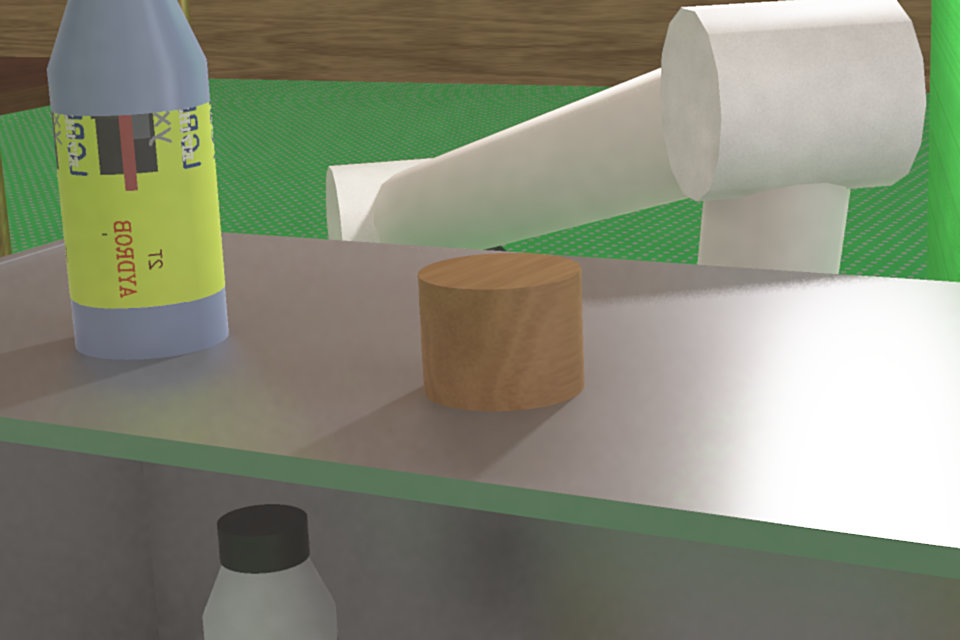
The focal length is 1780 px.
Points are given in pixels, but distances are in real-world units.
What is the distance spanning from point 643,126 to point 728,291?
156mm

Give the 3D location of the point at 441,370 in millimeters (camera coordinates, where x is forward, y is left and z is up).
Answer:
(447, 10, -13)

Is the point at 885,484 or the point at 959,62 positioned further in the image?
the point at 959,62

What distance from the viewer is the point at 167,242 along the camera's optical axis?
0.50m

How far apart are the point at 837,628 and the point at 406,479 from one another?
9.73 inches

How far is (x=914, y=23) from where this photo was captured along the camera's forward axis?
3.71 metres

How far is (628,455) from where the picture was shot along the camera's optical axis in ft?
1.33

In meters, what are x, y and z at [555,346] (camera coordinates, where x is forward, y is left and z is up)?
(0.443, -0.019, -0.007)

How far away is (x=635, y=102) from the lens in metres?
0.70

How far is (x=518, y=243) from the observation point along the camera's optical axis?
7.963 ft

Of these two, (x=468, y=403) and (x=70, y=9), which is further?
(x=70, y=9)

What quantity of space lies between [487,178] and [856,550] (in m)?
0.50

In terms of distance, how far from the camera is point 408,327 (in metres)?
0.53

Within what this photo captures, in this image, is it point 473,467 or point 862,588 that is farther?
point 862,588

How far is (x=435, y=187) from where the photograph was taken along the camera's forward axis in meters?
0.90

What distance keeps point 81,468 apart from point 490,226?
0.25 metres

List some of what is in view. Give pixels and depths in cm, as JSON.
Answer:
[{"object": "cylinder", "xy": [501, 331], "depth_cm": 43.8}]

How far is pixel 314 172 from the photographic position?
3.08 meters
